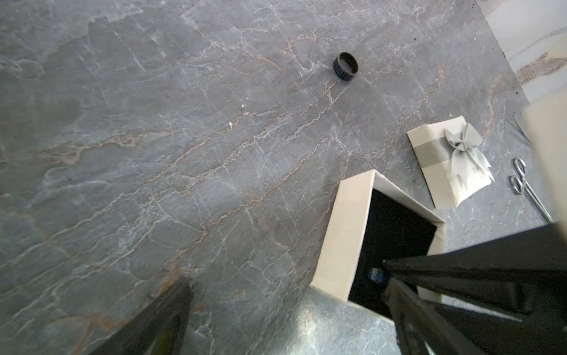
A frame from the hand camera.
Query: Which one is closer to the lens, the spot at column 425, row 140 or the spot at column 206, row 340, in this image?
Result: the spot at column 206, row 340
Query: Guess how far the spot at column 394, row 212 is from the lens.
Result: 5.2 inches
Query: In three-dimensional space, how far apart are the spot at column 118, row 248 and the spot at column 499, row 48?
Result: 23.5 inches
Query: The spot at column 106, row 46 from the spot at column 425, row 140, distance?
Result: 9.5 inches
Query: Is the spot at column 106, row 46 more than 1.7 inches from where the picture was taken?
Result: yes
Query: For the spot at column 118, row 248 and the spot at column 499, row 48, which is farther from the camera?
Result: the spot at column 499, row 48
